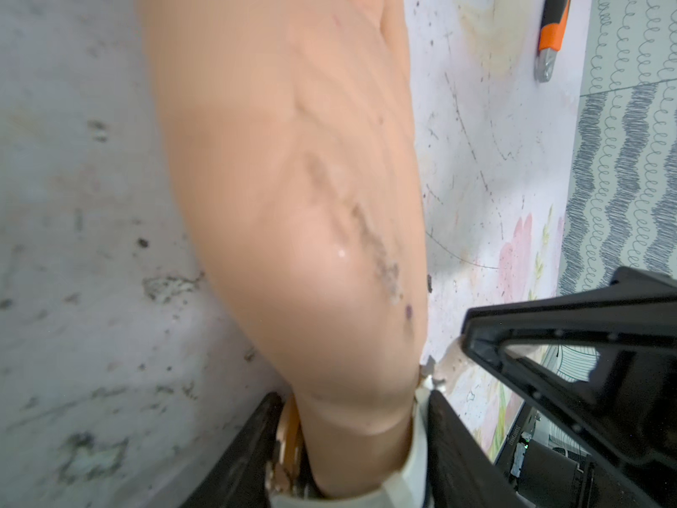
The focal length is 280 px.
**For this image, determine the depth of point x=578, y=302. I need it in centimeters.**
It's roughly 10.5 centimeters from the lens.

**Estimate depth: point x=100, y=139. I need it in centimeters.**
Maybe 5.7 centimeters.

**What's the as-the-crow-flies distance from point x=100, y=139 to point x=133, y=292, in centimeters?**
Around 3.0 centimeters, point to point.

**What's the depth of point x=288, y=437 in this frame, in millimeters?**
76 millimeters or so.

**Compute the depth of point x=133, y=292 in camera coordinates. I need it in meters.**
Approximately 0.065 meters.

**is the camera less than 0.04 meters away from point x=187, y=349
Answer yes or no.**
no

